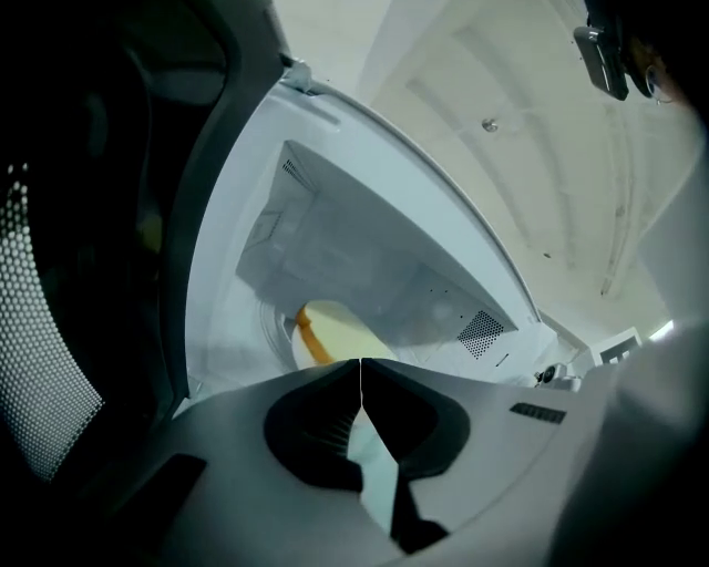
> Point <420, 302> from the food located at <334, 333>, distance, in centimetres? Format: JSON
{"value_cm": 20.1}
